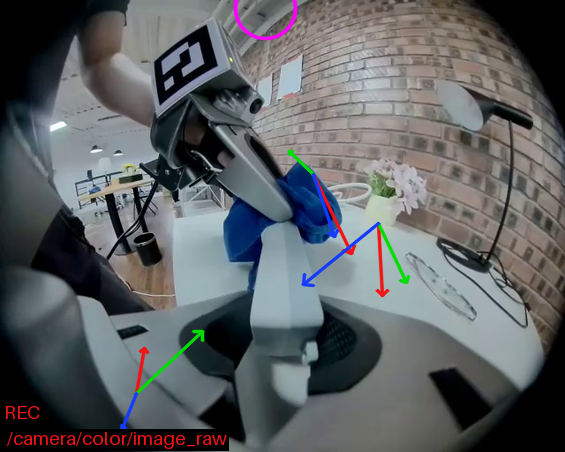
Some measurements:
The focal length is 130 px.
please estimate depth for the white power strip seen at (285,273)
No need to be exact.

About 8 cm

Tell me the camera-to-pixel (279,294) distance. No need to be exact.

About 7 cm

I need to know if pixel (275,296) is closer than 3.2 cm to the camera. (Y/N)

N

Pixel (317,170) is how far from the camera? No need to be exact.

About 63 cm

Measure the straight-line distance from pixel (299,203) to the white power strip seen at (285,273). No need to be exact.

About 6 cm

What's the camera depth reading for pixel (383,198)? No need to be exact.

About 33 cm

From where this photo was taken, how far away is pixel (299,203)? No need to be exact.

About 12 cm

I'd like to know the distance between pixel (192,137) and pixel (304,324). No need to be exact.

About 14 cm

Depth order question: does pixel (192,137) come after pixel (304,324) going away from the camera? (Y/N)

Y

